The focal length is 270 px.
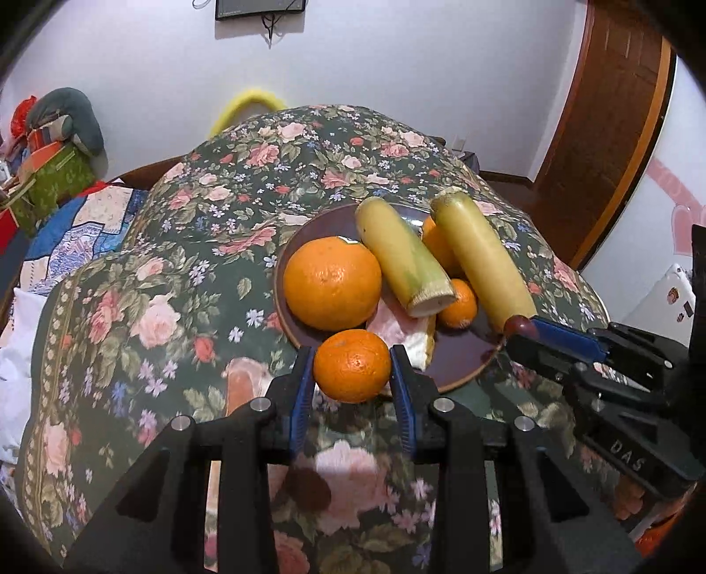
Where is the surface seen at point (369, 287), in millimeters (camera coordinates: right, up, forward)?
(9, -2, 166)

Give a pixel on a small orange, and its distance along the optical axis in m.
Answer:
[351,365], 0.104 m

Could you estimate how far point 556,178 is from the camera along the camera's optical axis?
60.99 inches

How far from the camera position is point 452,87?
118.8 centimetres

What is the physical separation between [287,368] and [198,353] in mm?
65

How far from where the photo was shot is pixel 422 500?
4.43 inches

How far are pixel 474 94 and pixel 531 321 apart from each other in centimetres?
172.9

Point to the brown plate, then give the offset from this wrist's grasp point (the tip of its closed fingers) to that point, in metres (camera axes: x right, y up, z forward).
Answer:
(463,366), offset (0.077, -0.022, 0.041)

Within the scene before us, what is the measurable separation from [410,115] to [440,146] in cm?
102.2

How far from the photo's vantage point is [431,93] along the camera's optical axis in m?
1.209

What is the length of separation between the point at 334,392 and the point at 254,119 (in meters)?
0.578

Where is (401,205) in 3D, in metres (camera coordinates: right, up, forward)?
(0.049, 0.080, 0.266)

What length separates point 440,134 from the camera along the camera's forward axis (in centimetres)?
144.0

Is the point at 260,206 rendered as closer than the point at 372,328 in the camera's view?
No

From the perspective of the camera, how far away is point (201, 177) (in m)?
0.393

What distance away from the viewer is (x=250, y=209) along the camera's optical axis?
0.340 m

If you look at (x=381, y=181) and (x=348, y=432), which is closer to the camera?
(x=348, y=432)

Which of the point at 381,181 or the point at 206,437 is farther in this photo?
the point at 381,181

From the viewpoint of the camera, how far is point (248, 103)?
3.300 feet
